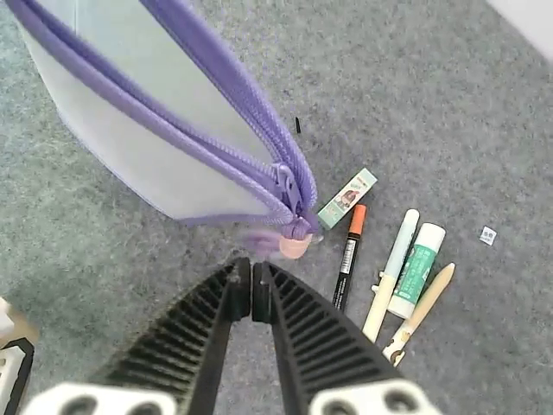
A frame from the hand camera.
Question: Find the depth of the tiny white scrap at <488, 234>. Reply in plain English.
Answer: The depth is 35.0 centimetres.

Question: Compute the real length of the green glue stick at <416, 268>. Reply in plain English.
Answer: I'd say 8.3 centimetres.

